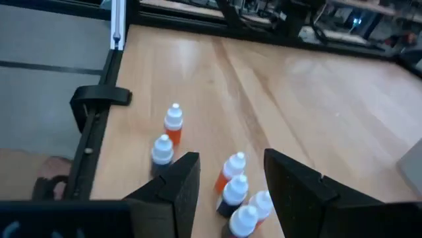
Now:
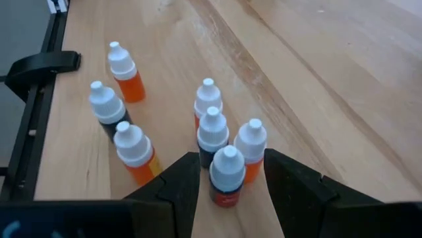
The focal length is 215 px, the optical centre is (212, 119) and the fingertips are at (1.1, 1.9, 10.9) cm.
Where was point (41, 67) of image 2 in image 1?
[99, 98]
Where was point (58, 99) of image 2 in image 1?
[111, 127]
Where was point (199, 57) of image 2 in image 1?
[224, 120]
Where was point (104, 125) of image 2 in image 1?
[156, 164]
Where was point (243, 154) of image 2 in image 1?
[256, 213]
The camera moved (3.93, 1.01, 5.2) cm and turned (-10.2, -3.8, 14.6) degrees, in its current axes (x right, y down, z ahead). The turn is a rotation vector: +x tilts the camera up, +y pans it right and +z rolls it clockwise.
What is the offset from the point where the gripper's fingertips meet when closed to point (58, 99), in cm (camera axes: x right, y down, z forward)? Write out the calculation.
In image 1: (111, 127)
Lens distortion: small
With the camera's turn undone = (111, 127) rotated by (10.2, 3.8, -14.6) degrees = (128, 112)
Parallax in x = 128 - 58 = 70 px
Pixels from centre = 128 - 212 = -84 px
Depth = (focal length · move right - pixels from centre · move ahead) / parallax = (215 · 3.93 - (-84) · 5.2) / 70 = (844.95 - (-436.8)) / 70 = 1281.75 / 70 = 18.3 cm
Right of the camera ≈ -13.3 cm
Down from the camera ≈ -1.8 cm
From the fingertips = (right, down, depth) - fingertips = (-13.3, -1.8, 18.3) - (1.1, 1.9, 10.9) = (-14.4, -3.7, 7.4) cm
Between the fingers? no
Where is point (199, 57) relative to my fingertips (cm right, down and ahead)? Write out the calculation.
In image 1: (224, 120)
Lens distortion: small
With the camera's turn undone = (224, 120) rotated by (10.2, 3.8, -14.6) degrees = (234, 77)
Parallax in x = 234 - 199 = 35 px
Pixels from centre = 234 - 212 = 22 px
Depth = (focal length · move right - pixels from centre · move ahead) / parallax = (215 · 3.93 - 22 · 5.2) / 35 = (844.95 - 114.4) / 35 = 730.55 / 35 = 20.9 cm
Right of the camera = (x - centre x) · depth / focal length = (199 - 212) · 20.9 / 215 = -1.3 cm
Down from the camera = (y - centre y) · depth / focal length = (57 - 119) · 20.9 / 215 = -6.0 cm
From the fingertips = (right, down, depth) - fingertips = (-1.3, -6.0, 20.9) - (1.1, 1.9, 10.9) = (-2.4, -7.9, 10.0) cm
Between the fingers? no
